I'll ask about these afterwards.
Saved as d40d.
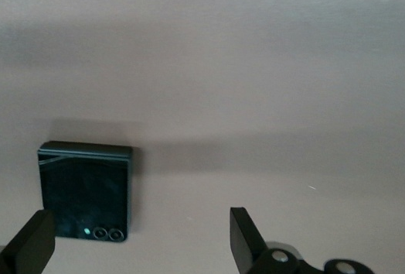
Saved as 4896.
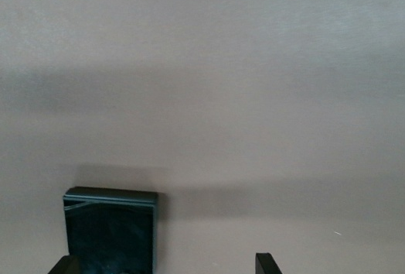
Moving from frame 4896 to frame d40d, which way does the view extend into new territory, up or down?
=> Down
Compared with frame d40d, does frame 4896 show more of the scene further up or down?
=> Up
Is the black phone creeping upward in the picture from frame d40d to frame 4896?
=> No
